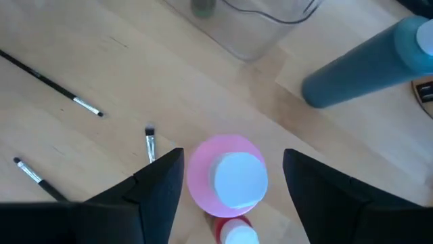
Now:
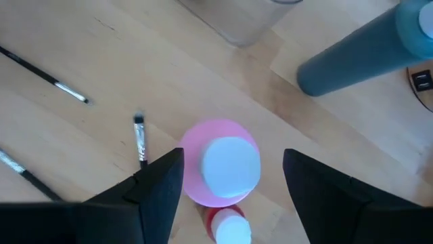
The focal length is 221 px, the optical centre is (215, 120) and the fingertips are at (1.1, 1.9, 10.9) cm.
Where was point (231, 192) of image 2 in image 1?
[239, 203]
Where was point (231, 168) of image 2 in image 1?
[241, 180]
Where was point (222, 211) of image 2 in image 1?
[231, 221]
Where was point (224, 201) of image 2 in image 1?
[233, 212]
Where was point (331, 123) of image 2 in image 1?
[336, 134]
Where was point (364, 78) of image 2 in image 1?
[367, 92]
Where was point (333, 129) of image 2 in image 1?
[339, 140]
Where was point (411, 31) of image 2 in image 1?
[409, 48]
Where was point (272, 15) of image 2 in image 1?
[276, 33]
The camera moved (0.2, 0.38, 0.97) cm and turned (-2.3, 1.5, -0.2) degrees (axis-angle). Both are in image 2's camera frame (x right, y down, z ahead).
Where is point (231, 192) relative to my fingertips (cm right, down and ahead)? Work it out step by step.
Same point in image 1: (239, 203)
Lens distortion: small
Without the rotation = (239, 203) rotated by (2.3, -1.5, 0.2) degrees = (233, 193)
Disparity in x = 233 - 231 = 2 px, too small to triangulate
Estimated depth ≈ 9.4 cm
Right of the camera = (x - centre x) · depth / focal length = (231 - 215) · 9.4 / 221 = 0.7 cm
Down from the camera = (y - centre y) · depth / focal length = (192 - 120) · 9.4 / 221 = 3.1 cm
Offset = (right, down, depth) - fingertips = (0.7, 3.1, 9.4) - (1.1, 1.9, 10.9) = (-0.4, 1.2, -1.5) cm
Is that point where the fingertips would close? yes
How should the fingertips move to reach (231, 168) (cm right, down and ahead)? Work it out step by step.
Same point in image 1: (241, 180)
Lens distortion: small
Without the rotation = (241, 180) rotated by (2.3, -1.5, 0.2) degrees = (235, 171)
Disparity in x = 235 - 231 = 4 px, too small to triangulate
Estimated depth ≈ 9.5 cm
Right of the camera = (x - centre x) · depth / focal length = (231 - 215) · 9.5 / 221 = 0.7 cm
Down from the camera = (y - centre y) · depth / focal length = (168 - 120) · 9.5 / 221 = 2.1 cm
Offset = (right, down, depth) - fingertips = (0.7, 2.1, 9.5) - (1.1, 1.9, 10.9) = (-0.4, 0.2, -1.4) cm
Is that point where the fingertips would close? yes
